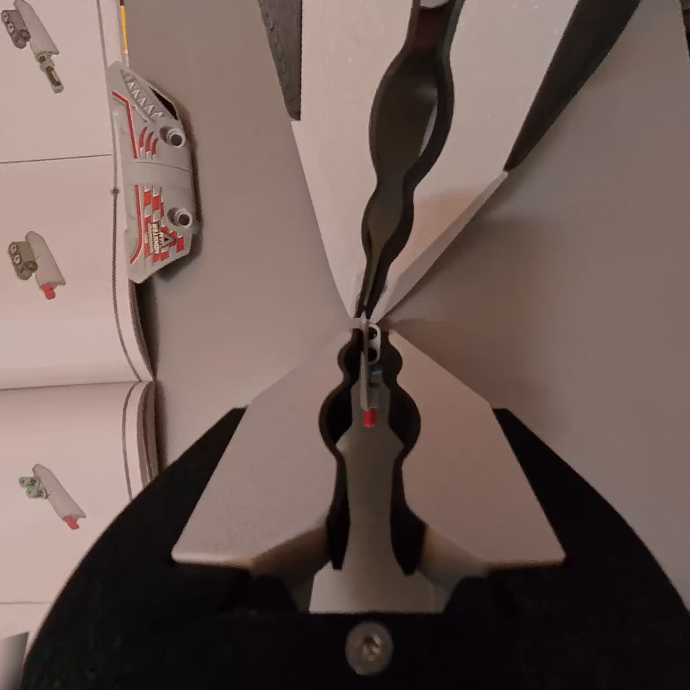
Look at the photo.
the spot at pixel [137, 206] depth from viewpoint (millimetres): 164
the printed grey panel at [153, 176] distance from viewpoint (millimetres): 167
measured depth of the grey table at [228, 221] (millimetres): 178
the open instruction booklet at [3, 191] distance to camera (millimetres): 178
foreground pick, the spot at pixel [516, 121] vs the spot at pixel [595, 367]: spot at pixel [516, 121]
camera depth of the spot at pixel [171, 514] (millimetres): 71
the spot at pixel [497, 269] distance from viewpoint (millimetres): 171
camera range to the spot at pixel [179, 309] (millimetres): 176
